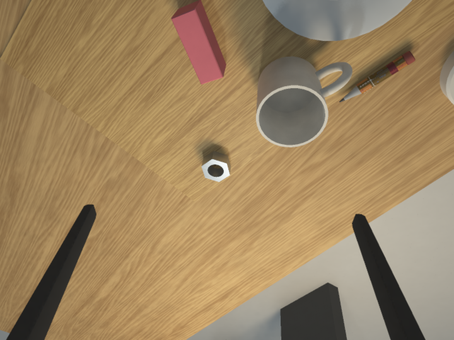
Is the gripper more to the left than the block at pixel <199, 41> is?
Nope.
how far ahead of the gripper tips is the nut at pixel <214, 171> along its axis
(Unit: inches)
I'd say 11.9in.
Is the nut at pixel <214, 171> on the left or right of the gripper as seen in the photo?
Left, no doubt.
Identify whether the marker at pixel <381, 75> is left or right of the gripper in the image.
Confirmed: right.
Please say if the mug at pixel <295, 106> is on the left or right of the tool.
Looks like right.
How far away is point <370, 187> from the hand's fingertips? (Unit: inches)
17.4in, roughly.
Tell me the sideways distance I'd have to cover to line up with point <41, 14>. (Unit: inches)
8.9in left, roughly.
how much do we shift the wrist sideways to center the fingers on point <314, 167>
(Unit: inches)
Roughly 5.0in right.
